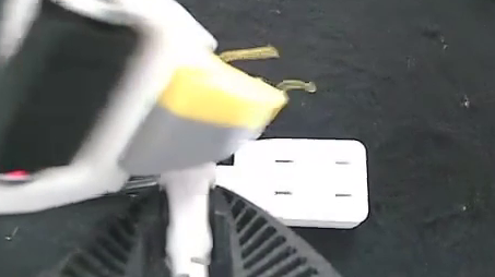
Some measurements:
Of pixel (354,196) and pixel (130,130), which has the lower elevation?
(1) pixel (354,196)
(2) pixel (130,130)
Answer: (1) pixel (354,196)
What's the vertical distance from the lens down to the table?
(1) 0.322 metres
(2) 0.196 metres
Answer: (2) 0.196 metres
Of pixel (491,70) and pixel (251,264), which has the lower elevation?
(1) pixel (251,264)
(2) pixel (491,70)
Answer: (2) pixel (491,70)
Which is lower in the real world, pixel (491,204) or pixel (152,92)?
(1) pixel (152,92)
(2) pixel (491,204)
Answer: (2) pixel (491,204)
